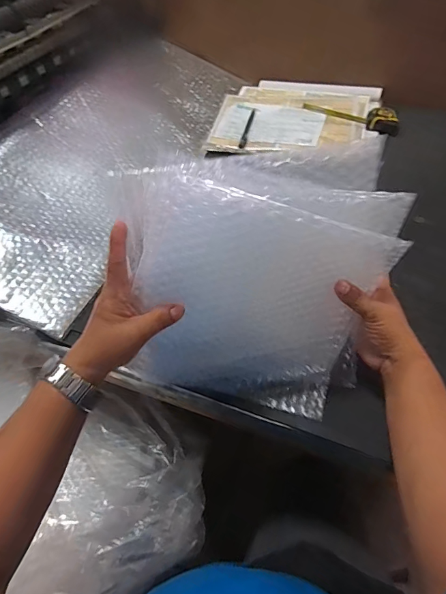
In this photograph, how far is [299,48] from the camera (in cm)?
93.1

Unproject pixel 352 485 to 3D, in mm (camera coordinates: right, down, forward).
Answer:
(216, 313, 678)

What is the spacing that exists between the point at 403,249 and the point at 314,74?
72.1cm

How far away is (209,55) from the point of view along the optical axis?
994 mm

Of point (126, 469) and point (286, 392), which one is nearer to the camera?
point (286, 392)

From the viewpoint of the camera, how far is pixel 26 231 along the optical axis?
616mm

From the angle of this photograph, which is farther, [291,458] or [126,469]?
[291,458]

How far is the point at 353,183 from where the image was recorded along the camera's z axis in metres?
0.390

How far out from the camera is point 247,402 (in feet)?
1.582

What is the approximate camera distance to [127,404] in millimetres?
637

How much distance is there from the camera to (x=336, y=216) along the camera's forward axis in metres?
0.385

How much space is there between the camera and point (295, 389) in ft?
1.562

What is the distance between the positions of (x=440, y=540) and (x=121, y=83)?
0.959 m

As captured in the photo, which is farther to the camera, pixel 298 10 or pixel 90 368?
pixel 298 10

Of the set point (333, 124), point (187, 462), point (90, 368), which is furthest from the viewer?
point (333, 124)

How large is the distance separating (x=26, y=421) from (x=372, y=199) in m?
0.376

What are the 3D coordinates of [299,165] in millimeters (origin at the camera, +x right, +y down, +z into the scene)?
(70, -120, 370)

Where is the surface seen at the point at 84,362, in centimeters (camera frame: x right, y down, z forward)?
(-12.8, 6.0, 37.6)

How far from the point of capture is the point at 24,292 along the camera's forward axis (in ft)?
1.864

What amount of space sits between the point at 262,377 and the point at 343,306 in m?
0.123

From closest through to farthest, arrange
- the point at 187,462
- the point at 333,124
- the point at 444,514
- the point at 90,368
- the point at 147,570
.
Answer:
1. the point at 444,514
2. the point at 90,368
3. the point at 147,570
4. the point at 187,462
5. the point at 333,124

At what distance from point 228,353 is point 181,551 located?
0.234 m

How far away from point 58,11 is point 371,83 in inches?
26.27
